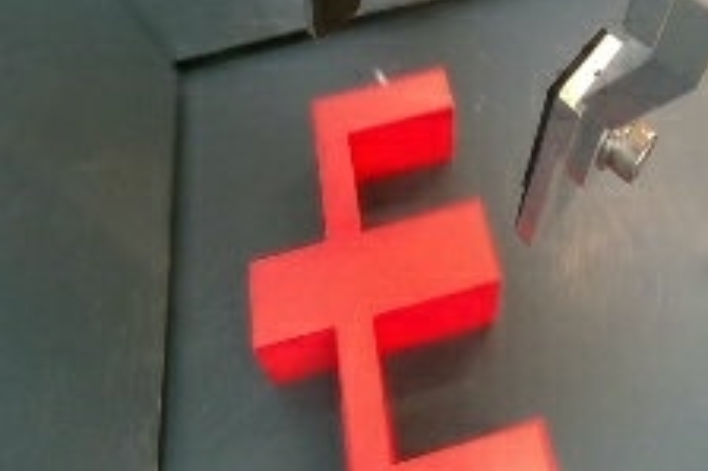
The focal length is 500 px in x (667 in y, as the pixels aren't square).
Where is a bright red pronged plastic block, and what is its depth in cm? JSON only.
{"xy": [352, 298], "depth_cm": 19.8}
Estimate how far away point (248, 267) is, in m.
0.242
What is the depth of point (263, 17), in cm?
30.4
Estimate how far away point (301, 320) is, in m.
0.195
